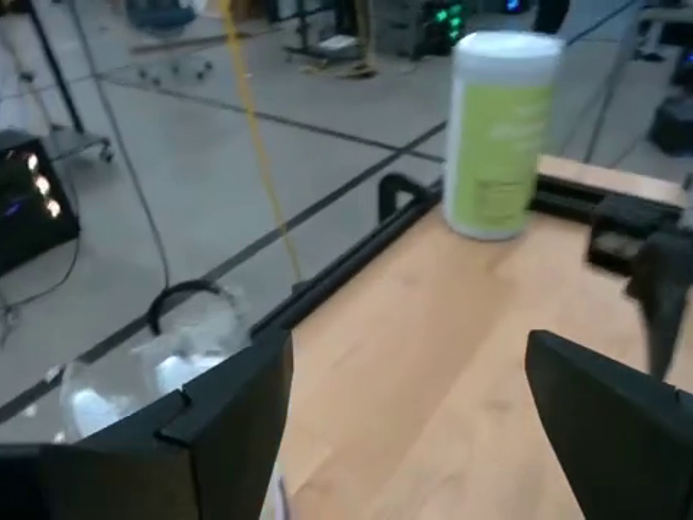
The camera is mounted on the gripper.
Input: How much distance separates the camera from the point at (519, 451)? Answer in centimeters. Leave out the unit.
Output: 33.6
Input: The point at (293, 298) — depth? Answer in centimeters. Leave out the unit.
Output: 46.3
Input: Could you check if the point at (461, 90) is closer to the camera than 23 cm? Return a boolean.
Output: false
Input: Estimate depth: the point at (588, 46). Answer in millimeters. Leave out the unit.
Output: 4568
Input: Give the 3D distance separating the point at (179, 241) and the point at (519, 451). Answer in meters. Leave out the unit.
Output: 2.047
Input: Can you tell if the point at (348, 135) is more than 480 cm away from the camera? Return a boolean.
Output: false
